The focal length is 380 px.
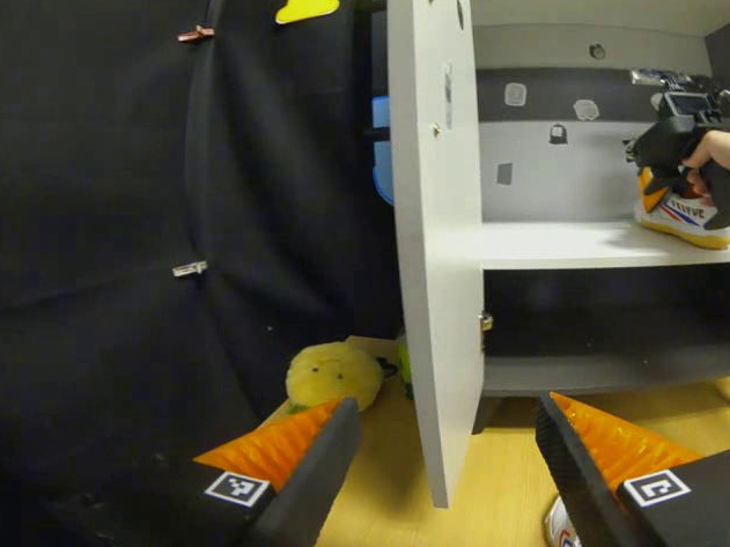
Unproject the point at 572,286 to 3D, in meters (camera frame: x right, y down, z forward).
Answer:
(0.379, 0.036, 0.608)

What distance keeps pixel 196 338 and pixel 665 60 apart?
1284mm

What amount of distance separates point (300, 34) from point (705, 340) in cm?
114.2

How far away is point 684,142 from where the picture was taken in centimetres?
25.1

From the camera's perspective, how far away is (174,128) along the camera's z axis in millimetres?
778

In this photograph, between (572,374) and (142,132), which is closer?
(572,374)

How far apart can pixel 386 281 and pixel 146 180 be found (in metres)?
0.655

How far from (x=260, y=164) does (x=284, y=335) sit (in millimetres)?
526

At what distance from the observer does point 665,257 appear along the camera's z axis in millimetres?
315

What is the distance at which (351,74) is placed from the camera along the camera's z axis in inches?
29.31

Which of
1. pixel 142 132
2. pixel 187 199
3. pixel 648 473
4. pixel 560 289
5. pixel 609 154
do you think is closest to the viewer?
pixel 648 473

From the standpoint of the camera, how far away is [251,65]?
787 millimetres

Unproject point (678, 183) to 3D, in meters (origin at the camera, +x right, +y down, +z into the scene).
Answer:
(0.386, -0.118, 0.325)

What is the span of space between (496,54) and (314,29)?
494mm

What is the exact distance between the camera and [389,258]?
87.5 centimetres

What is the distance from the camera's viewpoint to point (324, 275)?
937mm

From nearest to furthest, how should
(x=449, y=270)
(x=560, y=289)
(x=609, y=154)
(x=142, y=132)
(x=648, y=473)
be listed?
1. (x=648, y=473)
2. (x=449, y=270)
3. (x=609, y=154)
4. (x=560, y=289)
5. (x=142, y=132)

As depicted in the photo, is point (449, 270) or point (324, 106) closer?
point (449, 270)

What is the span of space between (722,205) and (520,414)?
45.7cm

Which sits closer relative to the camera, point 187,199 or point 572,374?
point 572,374

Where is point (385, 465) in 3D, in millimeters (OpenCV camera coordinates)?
(13, 315, 469)

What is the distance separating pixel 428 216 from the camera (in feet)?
0.612

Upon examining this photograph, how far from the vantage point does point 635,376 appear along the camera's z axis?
1.251 feet
